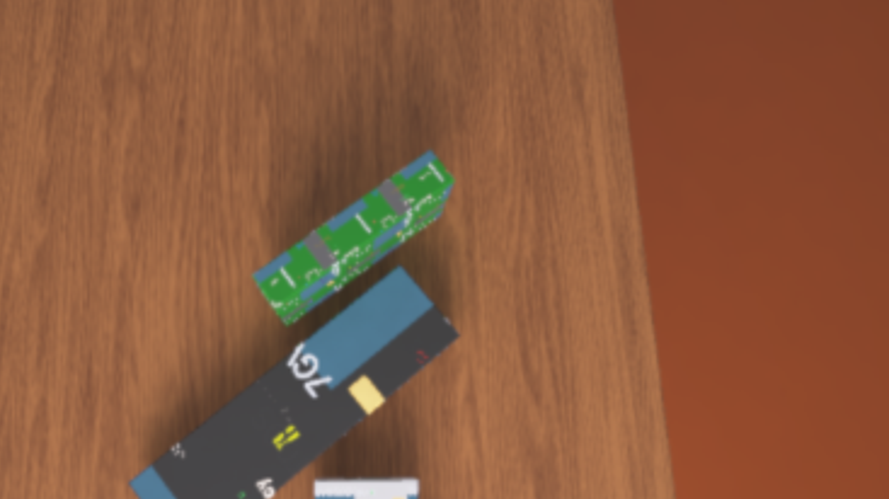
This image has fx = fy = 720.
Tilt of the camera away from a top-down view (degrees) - 16°
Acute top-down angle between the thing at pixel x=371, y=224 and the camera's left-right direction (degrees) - 38°
